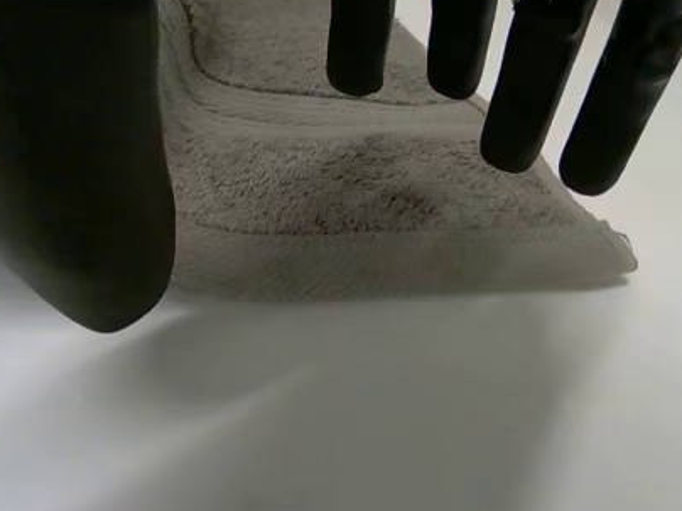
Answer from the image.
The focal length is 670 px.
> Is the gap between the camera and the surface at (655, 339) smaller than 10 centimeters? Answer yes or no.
no
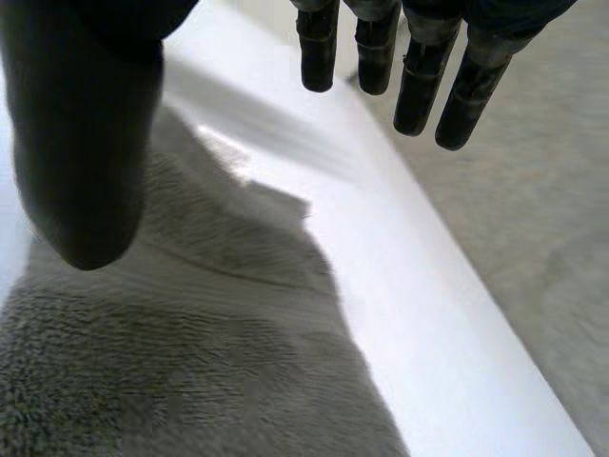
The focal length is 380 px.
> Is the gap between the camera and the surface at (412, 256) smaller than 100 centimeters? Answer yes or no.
yes
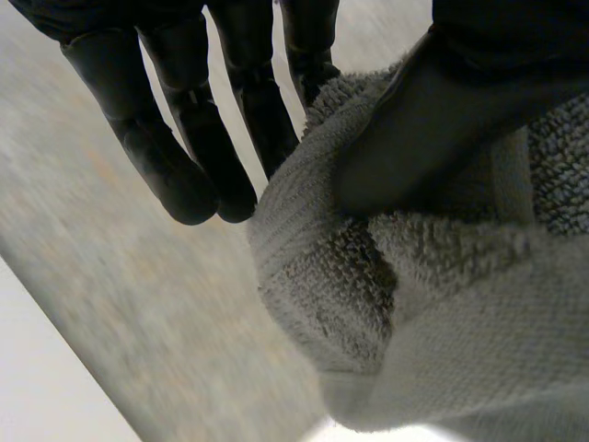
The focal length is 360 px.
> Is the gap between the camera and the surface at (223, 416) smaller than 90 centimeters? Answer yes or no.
yes
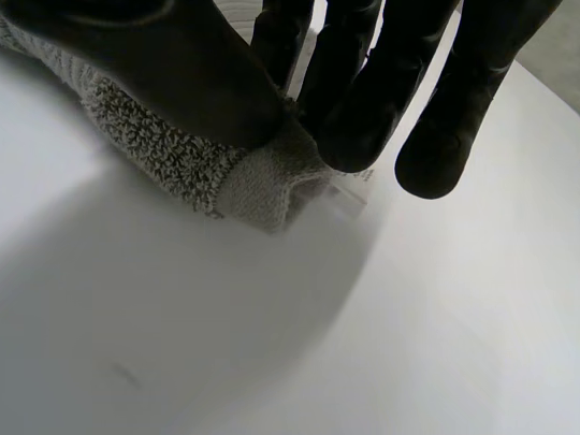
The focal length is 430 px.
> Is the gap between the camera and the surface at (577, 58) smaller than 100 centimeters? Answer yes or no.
yes
